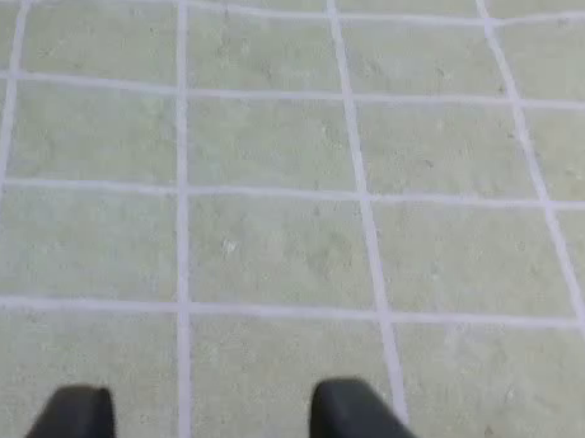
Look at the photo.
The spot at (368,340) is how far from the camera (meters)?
0.28 meters
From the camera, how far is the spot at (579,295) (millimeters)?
303 millimeters
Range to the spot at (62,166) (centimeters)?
31 centimeters
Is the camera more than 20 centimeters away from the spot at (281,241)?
yes
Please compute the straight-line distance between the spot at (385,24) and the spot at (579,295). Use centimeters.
12 centimeters
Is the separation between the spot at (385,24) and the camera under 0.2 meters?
no
